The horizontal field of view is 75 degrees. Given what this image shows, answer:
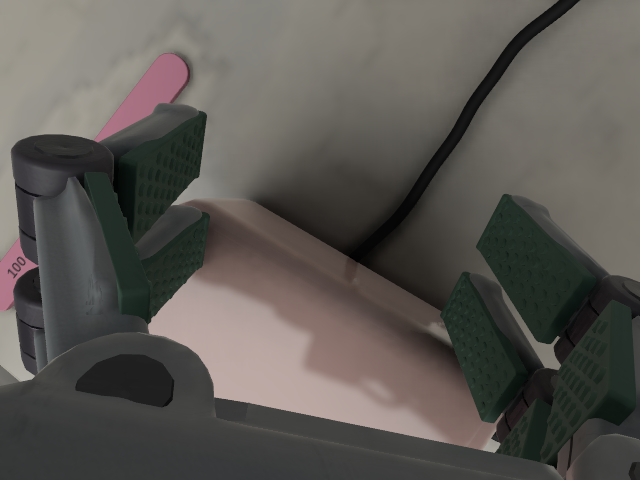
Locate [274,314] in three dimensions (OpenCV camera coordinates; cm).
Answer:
(-1.5, 2.5, 14.1)

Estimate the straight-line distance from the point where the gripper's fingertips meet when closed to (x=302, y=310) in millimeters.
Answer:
29

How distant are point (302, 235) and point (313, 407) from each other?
0.258 ft

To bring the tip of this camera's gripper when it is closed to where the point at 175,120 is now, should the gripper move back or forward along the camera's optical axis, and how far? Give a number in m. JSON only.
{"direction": "back", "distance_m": 0.025}

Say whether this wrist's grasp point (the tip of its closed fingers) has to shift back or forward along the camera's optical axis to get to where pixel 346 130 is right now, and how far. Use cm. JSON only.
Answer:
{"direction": "forward", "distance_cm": 8.7}

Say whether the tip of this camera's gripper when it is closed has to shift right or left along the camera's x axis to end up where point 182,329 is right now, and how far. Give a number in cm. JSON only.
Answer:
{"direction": "left", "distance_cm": 5.3}

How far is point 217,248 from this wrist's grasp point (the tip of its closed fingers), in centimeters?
4.2

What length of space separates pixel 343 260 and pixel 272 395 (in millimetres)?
70

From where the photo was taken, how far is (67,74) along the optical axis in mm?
227

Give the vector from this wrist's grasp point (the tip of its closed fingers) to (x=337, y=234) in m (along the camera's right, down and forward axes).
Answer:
(0.004, -0.002, 0.092)

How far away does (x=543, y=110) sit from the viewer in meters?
0.21

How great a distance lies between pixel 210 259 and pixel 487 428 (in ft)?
0.36

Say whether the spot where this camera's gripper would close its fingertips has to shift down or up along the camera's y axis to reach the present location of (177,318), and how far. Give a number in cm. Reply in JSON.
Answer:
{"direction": "down", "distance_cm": 2.8}

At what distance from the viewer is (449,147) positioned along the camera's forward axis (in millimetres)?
197

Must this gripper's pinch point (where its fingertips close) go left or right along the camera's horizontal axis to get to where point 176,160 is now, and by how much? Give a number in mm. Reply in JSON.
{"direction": "left", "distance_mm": 41}

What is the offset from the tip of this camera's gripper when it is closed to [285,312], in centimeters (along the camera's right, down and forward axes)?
(-1.7, 2.5, 1.1)

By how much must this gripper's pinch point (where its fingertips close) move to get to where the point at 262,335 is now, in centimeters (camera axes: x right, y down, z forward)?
(-2.5, 3.3, 1.3)

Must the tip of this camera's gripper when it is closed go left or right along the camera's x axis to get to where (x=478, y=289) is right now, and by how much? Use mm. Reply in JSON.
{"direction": "right", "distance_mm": 46}

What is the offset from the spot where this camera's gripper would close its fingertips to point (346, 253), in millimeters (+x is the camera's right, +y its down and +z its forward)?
(9, 8, 93)

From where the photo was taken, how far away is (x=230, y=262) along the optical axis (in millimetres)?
140
